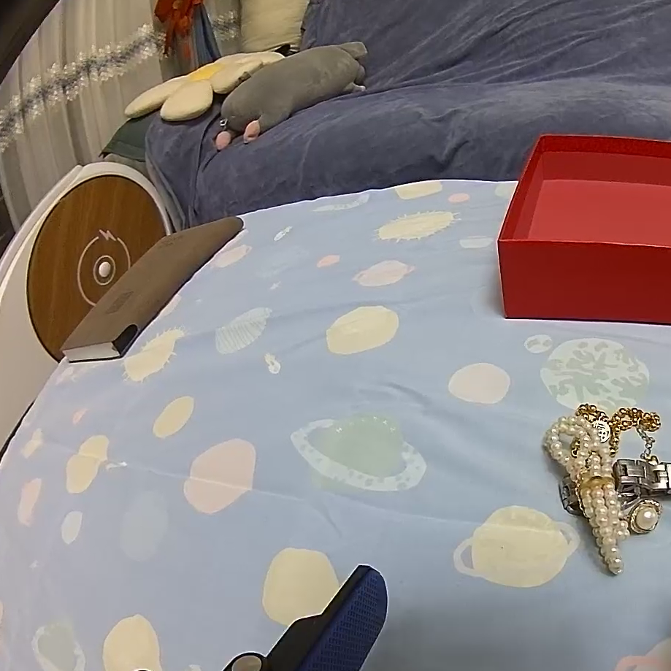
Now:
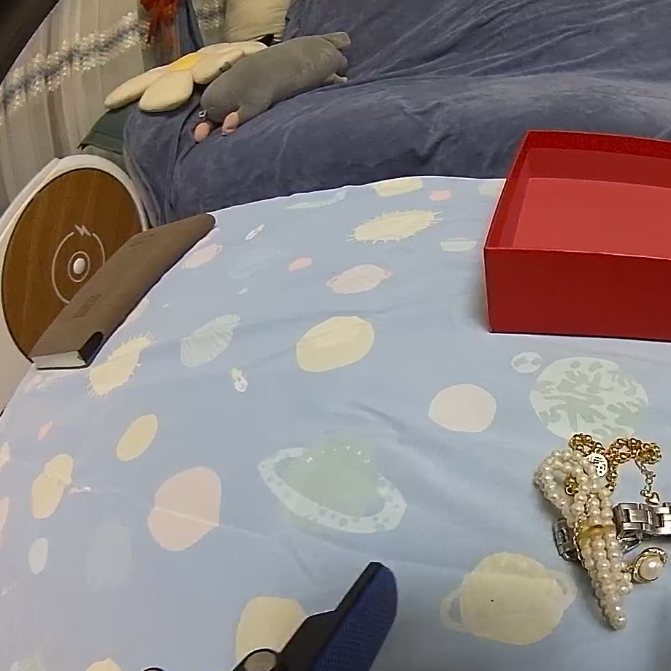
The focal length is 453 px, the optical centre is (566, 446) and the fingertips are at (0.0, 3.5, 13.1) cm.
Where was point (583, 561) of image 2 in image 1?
[584, 510]
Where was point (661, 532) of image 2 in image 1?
[657, 487]
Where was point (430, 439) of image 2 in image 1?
[449, 411]
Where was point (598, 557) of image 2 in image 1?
[596, 504]
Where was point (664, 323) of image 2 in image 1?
[667, 307]
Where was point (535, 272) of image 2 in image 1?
[547, 263]
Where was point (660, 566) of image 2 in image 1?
[655, 516]
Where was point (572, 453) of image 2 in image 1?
[577, 419]
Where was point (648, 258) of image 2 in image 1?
[653, 247]
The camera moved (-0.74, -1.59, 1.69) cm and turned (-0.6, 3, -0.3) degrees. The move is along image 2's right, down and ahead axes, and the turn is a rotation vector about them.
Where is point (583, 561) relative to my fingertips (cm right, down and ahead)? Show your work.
In image 1: (584, 510)
Lens distortion: small
With the camera's turn undone = (584, 510) rotated by (0.6, -3, 0.3) degrees = (560, 505)
Shift in y = 505 - 561 = -56 px
Pixels from centre = 505 - 446 = 59 px
Depth = (focal length * move down - pixels from centre * move ahead) / shift = (453 * (-1.59) - 59 * 1.69) / (-56) = (-720.27 - 99.71) / (-56) = -819.98 / (-56) = 14.6 cm
Right of the camera = (x - centre x) * depth / focal length = (583 - 566) * 14.6 / 453 = 0.5 cm
Down from the camera = (y - centre y) * depth / focal length = (561 - 446) * 14.6 / 453 = 3.7 cm
Offset = (right, down, depth) - fingertips = (0.5, 3.7, 14.6) - (0.0, 3.5, 13.1) = (0.5, 0.2, 1.5) cm
Is that point where the fingertips would close? maybe
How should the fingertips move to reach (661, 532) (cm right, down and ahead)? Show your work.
In image 1: (657, 487)
Lens distortion: small
With the camera's turn undone = (657, 487) rotated by (0.6, -3, 0.3) degrees = (632, 482)
Shift in y = 482 - 532 = -50 px
Pixels from centre = 482 - 446 = 36 px
Depth = (focal length * move down - pixels from centre * move ahead) / shift = (453 * (-1.59) - 36 * 1.69) / (-50) = (-720.27 - 60.84) / (-50) = -781.11 / (-50) = 15.6 cm
Right of the camera = (x - centre x) * depth / focal length = (661 - 566) * 15.6 / 453 = 3.3 cm
Down from the camera = (y - centre y) * depth / focal length = (532 - 446) * 15.6 / 453 = 3.0 cm
Offset = (right, down, depth) - fingertips = (3.3, 3.0, 15.6) - (0.0, 3.5, 13.1) = (3.3, -0.5, 2.5) cm
Is that point where the fingertips would close? no
